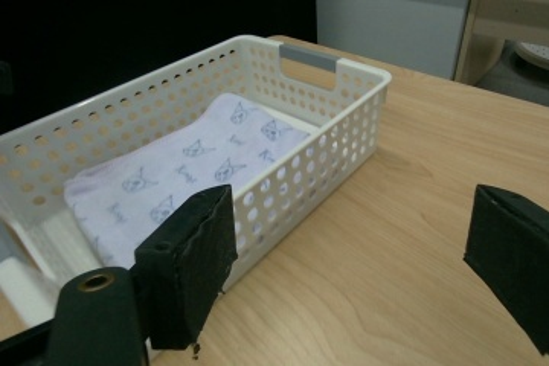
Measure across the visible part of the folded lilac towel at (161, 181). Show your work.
Real span ≈ 19.0 cm
Edges: (84, 233), (268, 110)
Span in pixels = sqrt((268 - 84)^2 + (233 - 110)^2) = 221 px
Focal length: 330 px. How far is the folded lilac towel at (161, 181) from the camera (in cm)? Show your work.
Distance from the camera = focal length * real span / span in pixels = 330 * 19.0 / 221 = 28.4 cm
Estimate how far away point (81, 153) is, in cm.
30.1
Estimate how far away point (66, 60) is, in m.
0.775
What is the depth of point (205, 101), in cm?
37.9
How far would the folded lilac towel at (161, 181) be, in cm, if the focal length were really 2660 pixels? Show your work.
Distance from the camera = focal length * real span / span in pixels = 2660 * 19.0 / 221 = 228.7 cm
